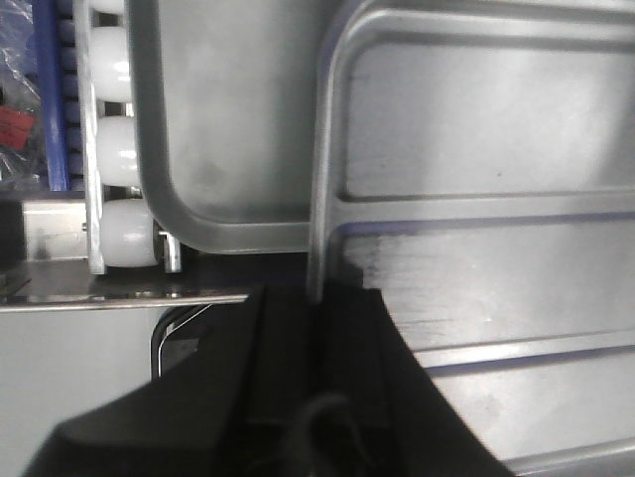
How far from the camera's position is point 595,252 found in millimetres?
155

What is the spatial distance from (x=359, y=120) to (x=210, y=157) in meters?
0.109

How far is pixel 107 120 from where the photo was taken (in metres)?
0.229

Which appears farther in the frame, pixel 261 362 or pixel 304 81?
pixel 304 81

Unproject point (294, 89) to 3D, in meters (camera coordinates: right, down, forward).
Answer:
(-0.005, -0.054, 0.208)

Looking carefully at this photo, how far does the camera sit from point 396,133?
12.3 cm

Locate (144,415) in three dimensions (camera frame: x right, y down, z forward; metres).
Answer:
(-0.022, 0.027, 0.066)

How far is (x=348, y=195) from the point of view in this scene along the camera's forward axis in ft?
0.407

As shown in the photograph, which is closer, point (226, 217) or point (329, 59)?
point (329, 59)

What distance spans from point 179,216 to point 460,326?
127 mm

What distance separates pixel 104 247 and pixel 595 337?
0.206 meters

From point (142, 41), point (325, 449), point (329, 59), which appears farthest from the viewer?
point (142, 41)

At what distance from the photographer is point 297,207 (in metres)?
0.225

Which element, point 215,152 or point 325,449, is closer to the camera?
point 325,449

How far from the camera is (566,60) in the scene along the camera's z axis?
133mm

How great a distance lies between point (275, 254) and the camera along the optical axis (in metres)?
0.263

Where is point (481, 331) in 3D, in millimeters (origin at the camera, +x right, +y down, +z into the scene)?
(53, 35, 150)

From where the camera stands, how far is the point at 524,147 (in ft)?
0.432

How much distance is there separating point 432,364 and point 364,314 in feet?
0.190

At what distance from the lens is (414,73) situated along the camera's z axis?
12.0 centimetres

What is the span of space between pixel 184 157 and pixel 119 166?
3.8 centimetres

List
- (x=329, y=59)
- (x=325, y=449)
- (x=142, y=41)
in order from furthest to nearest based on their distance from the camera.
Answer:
(x=142, y=41) → (x=329, y=59) → (x=325, y=449)

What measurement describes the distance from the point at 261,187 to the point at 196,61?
59mm
